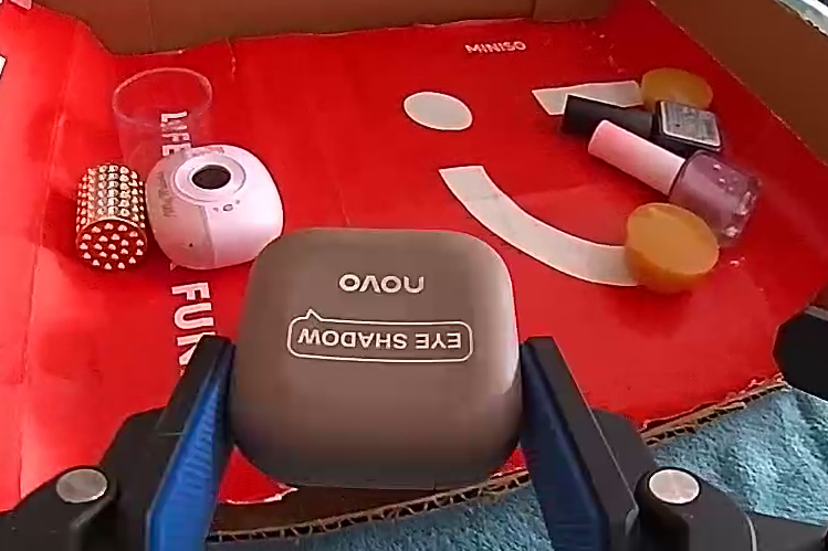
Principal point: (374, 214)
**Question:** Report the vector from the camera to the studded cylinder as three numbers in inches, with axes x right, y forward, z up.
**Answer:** (-3.4, 8.4, -0.5)

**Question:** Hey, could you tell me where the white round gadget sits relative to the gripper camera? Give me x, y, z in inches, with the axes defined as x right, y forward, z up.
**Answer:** (-2.0, 8.7, -0.4)

